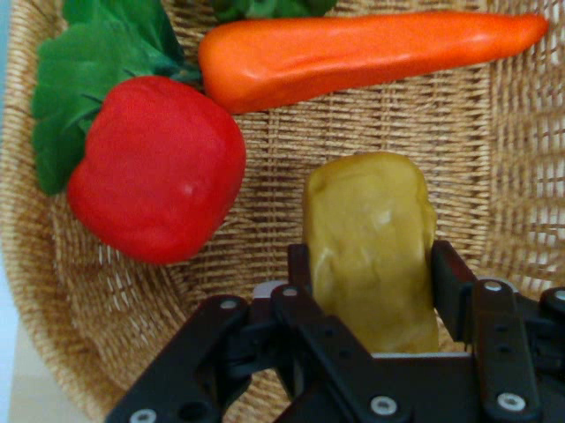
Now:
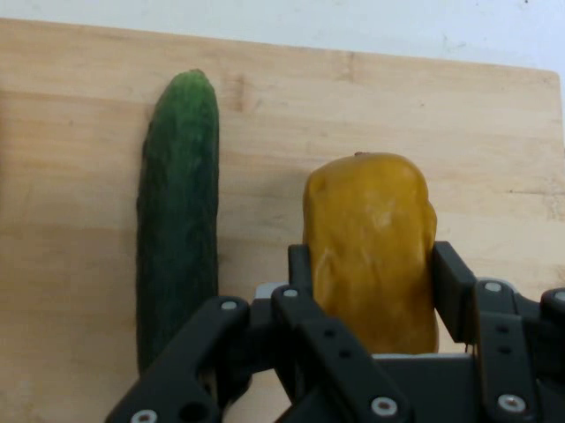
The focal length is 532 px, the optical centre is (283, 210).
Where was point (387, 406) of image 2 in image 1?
on the gripper
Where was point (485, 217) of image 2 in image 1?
out of view
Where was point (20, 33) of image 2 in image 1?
out of view
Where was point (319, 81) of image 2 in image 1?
out of view
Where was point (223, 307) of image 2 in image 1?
on the gripper
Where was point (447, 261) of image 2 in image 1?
on the gripper
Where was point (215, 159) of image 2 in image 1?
out of view
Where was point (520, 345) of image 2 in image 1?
on the gripper
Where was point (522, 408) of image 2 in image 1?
on the gripper
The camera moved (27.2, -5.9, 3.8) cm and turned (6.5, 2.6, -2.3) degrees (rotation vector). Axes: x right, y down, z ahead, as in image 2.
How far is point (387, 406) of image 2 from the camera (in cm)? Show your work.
In image 1: it moves with the camera, so can't triangulate
Depth by eye ≈ 9.3 cm
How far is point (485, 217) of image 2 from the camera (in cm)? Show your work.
In image 1: out of view, so can't triangulate
Depth by eye ≈ 29.6 cm
